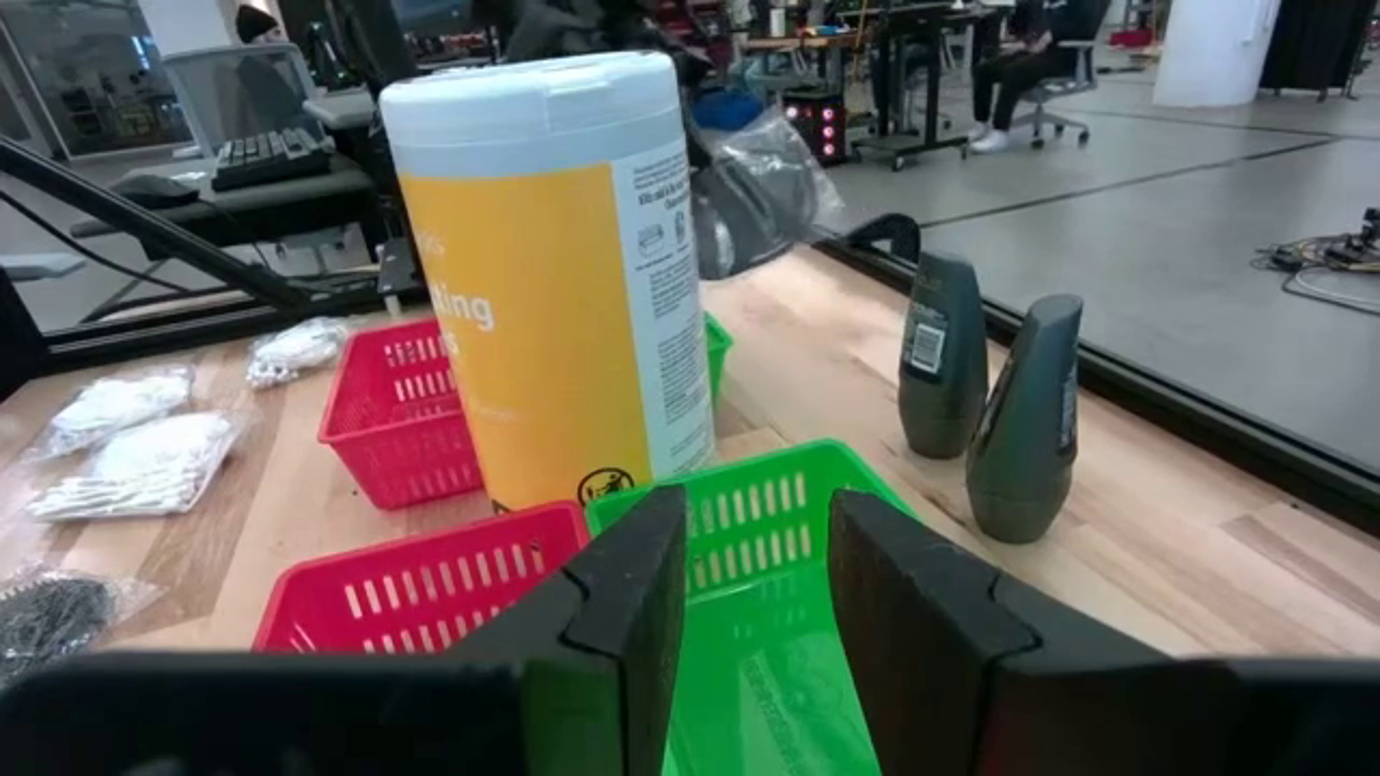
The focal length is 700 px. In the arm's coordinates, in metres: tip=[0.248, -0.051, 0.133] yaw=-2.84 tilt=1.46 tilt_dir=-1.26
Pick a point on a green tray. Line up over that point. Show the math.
Green tray: at (764, 708)
Going straight down, the gripper lands: below the image
Gap right in the image ≈ 0.000 m
Gap up in the image ≈ 0.082 m
Image right, in the arm's axes = (cos(yaw), sin(yaw)) = (cos(-2.84), sin(-2.84)) = (-0.955, -0.297)
Image up, in the arm's axes = (-sin(yaw), cos(yaw)) = (0.297, -0.955)
Move = gap right · image right + gap up · image up = 0.000 · (-0.955, -0.297) + 0.082 · (0.297, -0.955) = (0.024, -0.078) m
Target = tip + move = (0.248, -0.051) + (0.024, -0.078) = (0.272, -0.129) m
Distance to move = √(0.024² + (-0.078)²) = 0.082 m
Lined up before moving (within 0.02 m)? 0.082 ≥ 0.02, so no
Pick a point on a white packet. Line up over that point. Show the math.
White packet: at (145, 475)
Going straight down, the gripper lands: below the image
Gap right in the image ≈ -0.349 m
Gap up in the image ≈ 0.250 m
Image right, in the arm's axes = (cos(yaw), sin(yaw)) = (cos(-2.84), sin(-2.84)) = (-0.955, -0.297)
Image up, in the arm's axes = (-sin(yaw), cos(yaw)) = (0.297, -0.955)
Move = gap right · image right + gap up · image up = -0.349 · (-0.955, -0.297) + 0.250 · (0.297, -0.955) = (0.408, -0.135) m
Target = tip + move = (0.248, -0.051) + (0.408, -0.135) = (0.656, -0.186) m
Distance to move = √(0.408² + (-0.135)²) = 0.430 m
Lined up before moving (within 0.02 m)? 0.430 ≥ 0.02, so no
